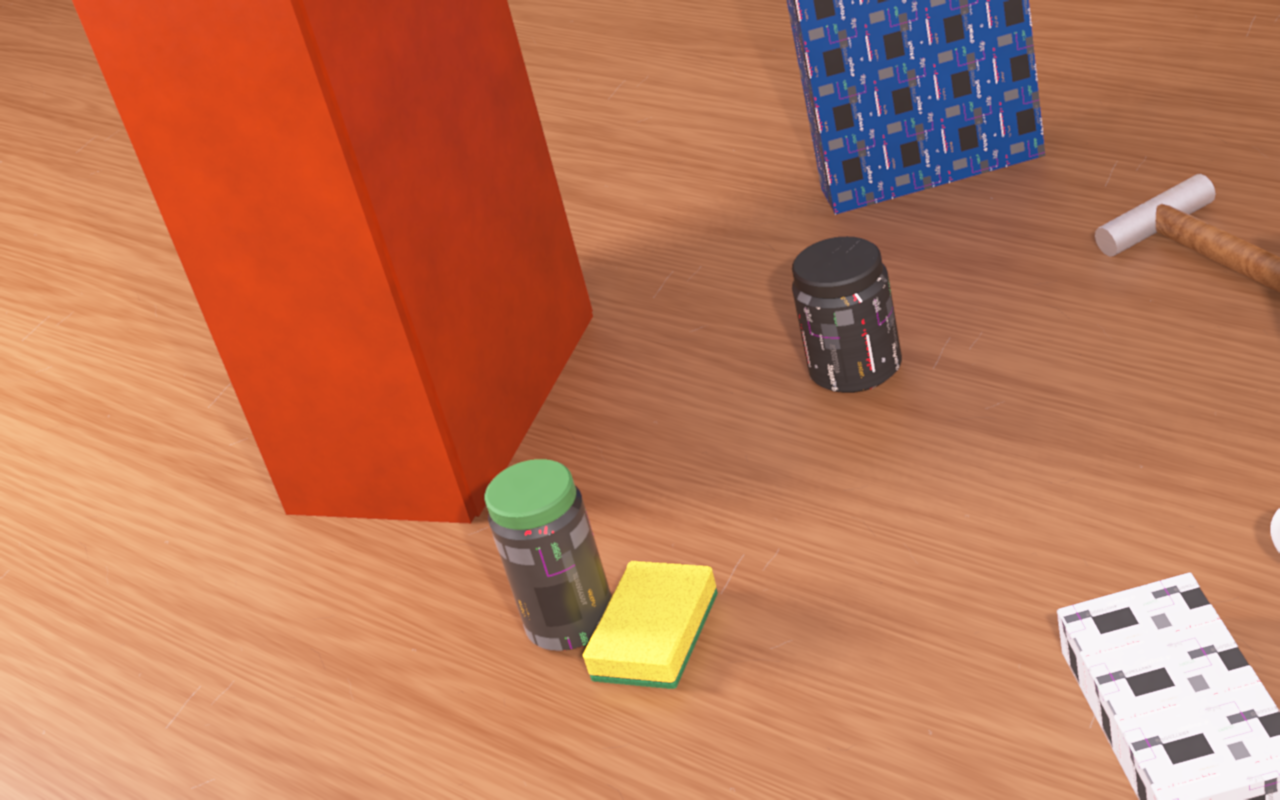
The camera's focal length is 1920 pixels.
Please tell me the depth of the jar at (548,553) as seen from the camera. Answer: approx. 1.31 metres
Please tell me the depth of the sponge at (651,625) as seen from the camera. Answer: approx. 1.34 metres
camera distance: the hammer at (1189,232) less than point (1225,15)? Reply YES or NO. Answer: YES
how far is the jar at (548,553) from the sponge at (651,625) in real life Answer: approx. 0.09 metres
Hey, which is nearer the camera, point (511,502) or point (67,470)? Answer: point (511,502)
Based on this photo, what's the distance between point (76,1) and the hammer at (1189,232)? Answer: approx. 0.89 metres
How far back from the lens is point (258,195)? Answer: approx. 1.37 metres
